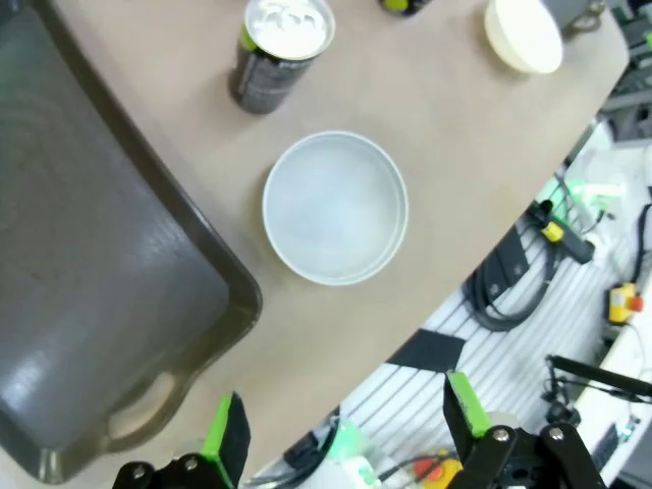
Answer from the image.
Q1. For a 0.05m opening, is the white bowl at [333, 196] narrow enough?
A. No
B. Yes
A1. A

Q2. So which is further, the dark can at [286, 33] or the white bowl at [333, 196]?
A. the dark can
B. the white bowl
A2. B

